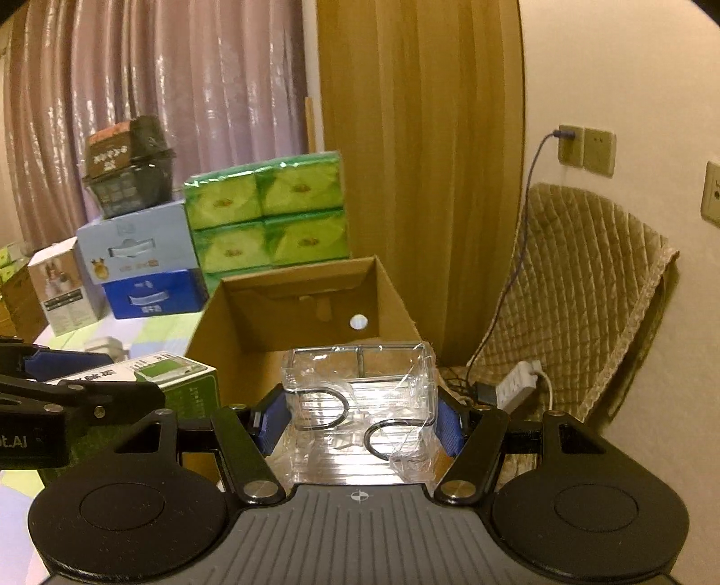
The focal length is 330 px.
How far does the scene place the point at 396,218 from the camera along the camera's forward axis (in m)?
0.76

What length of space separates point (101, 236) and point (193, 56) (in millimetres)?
1150

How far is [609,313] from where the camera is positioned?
1.477 ft

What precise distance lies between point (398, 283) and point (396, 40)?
59.0 cm

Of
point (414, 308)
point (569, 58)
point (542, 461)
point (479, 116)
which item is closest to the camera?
point (542, 461)

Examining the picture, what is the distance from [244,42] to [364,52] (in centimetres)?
94.0

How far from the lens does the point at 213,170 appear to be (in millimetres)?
1333

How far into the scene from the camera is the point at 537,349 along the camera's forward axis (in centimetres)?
65.9

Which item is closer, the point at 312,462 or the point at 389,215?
the point at 312,462

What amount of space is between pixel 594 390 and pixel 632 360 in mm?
92

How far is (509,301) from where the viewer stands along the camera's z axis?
2.528 feet

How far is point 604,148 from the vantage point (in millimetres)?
448

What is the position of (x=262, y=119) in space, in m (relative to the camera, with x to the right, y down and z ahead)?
(-0.409, -0.819, 1.237)

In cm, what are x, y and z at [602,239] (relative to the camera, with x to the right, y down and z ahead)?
(42.5, -12.5, 46.2)

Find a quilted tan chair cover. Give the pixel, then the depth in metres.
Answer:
[585,288], 0.514 metres

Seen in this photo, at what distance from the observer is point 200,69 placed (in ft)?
3.53

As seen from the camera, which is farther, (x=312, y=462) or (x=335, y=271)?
(x=335, y=271)

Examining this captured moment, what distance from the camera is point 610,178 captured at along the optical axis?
45.8cm
